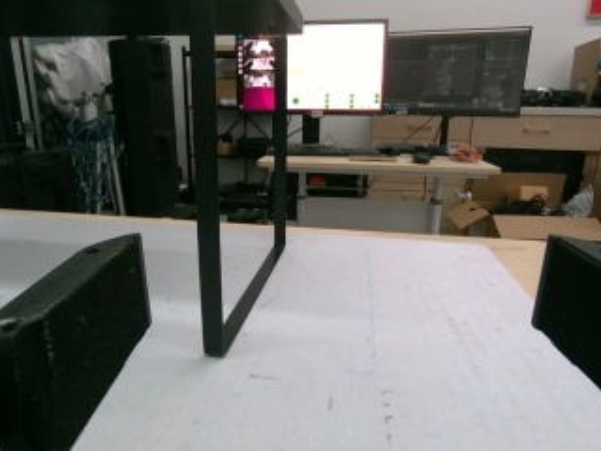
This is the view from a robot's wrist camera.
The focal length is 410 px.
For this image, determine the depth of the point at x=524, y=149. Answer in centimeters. Roughly 229.1 centimeters.
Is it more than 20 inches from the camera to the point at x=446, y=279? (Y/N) N
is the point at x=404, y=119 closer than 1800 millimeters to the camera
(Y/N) N
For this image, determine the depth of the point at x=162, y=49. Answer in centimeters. Roughly 239.1 centimeters from the viewpoint.
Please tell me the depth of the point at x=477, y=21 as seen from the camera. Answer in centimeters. Roughly 260.0 centimeters.
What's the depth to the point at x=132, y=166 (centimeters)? 243.9 centimeters or so.
